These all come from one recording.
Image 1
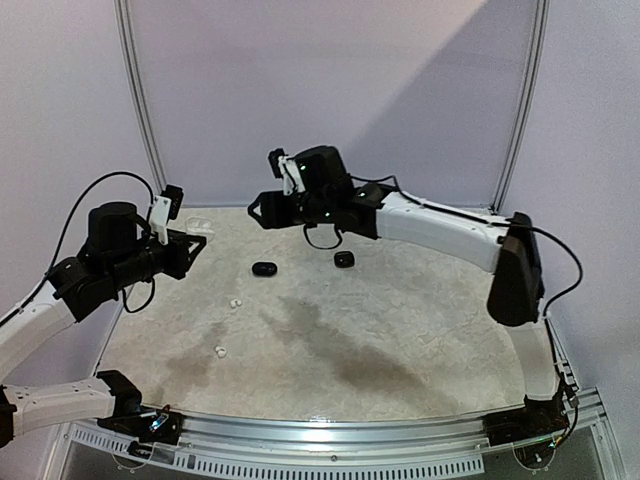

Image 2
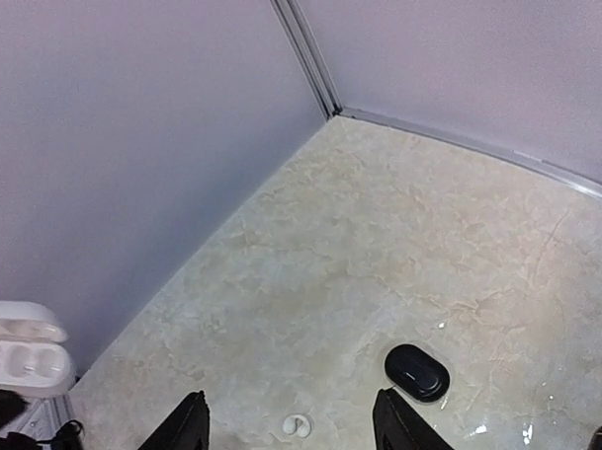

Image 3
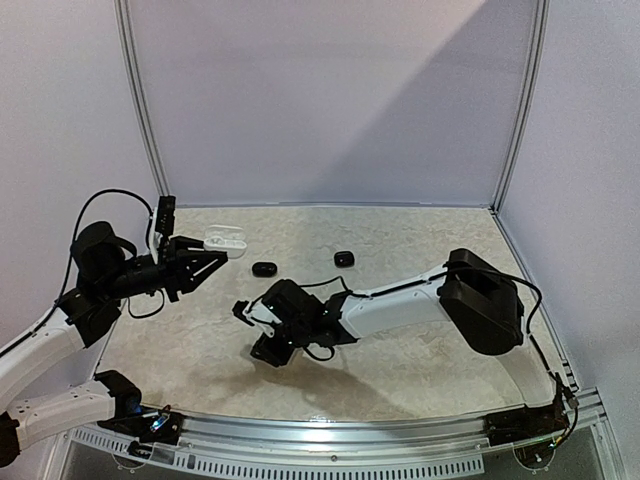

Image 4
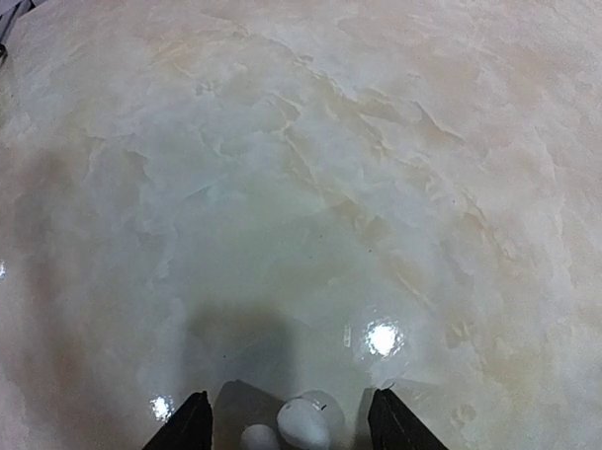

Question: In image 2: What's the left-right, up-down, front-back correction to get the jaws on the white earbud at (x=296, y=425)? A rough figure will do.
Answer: 8 mm right; 214 mm down; 133 mm forward.

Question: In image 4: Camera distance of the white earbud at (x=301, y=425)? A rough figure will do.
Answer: 95 mm.

